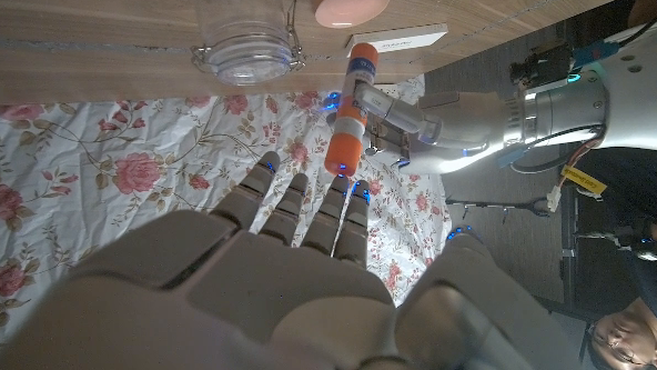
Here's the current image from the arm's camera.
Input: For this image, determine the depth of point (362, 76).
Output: 21 cm
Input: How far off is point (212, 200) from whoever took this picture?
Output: 64 cm
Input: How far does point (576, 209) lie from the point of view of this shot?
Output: 142 cm
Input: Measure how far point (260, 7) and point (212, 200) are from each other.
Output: 51 cm
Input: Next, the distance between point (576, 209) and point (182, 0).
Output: 204 cm
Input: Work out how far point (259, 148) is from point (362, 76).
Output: 53 cm
